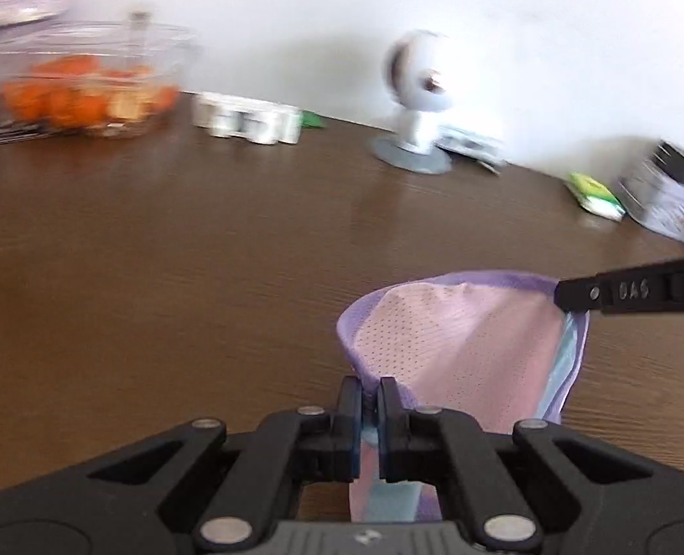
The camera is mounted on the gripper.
the point at (60, 100) depth (mm)	391
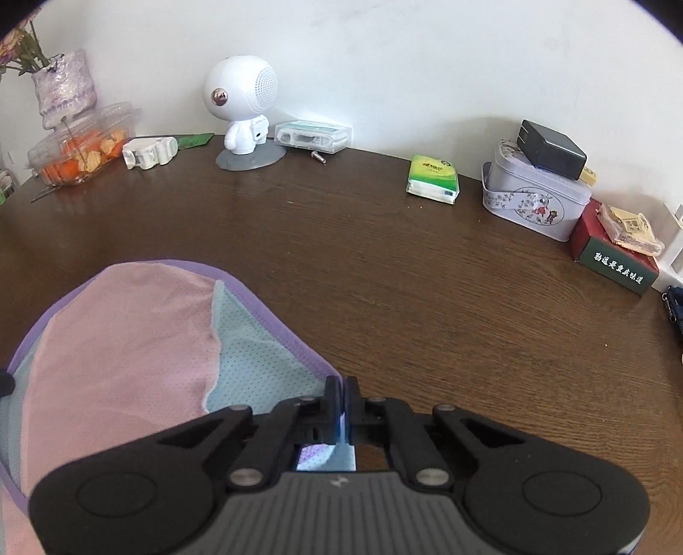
the point at (307, 199) depth (mm)	290
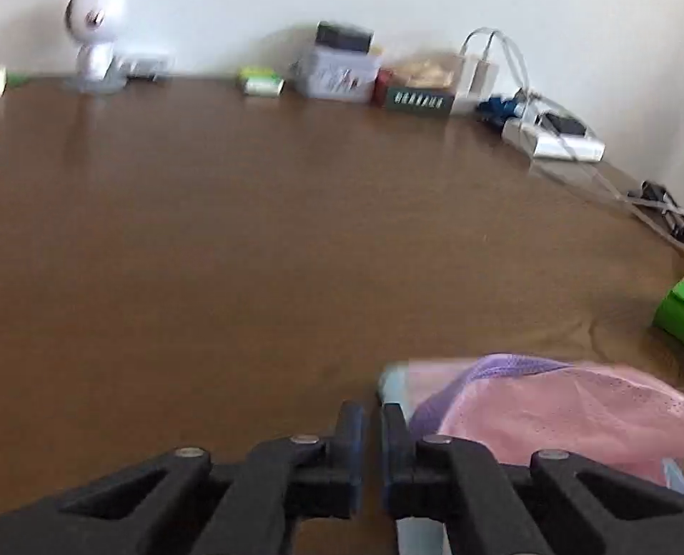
the point at (294, 8) depth (mm)	691
